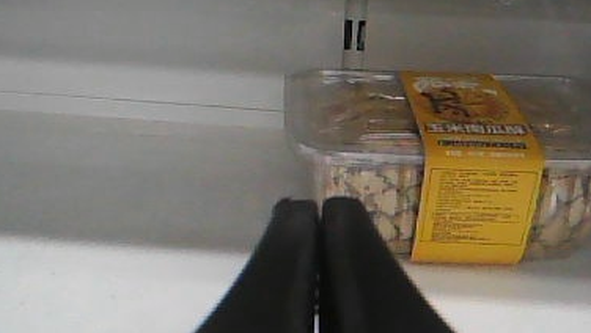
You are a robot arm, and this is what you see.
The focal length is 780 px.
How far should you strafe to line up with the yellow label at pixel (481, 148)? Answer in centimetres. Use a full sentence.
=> The sideways correction needed to align the end effector with the yellow label at pixel (481, 148) is 10.2cm right.
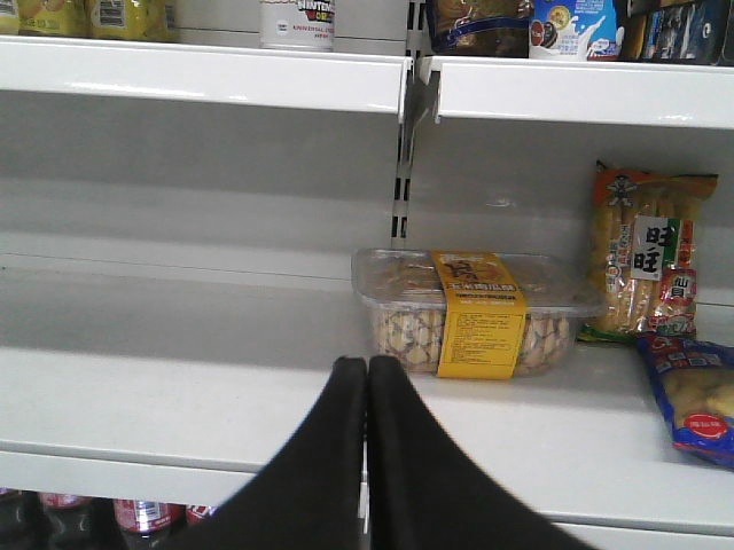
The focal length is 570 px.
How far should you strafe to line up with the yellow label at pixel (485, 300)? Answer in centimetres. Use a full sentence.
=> The sideways correction needed to align the end effector with the yellow label at pixel (485, 300) is 11.0cm right.
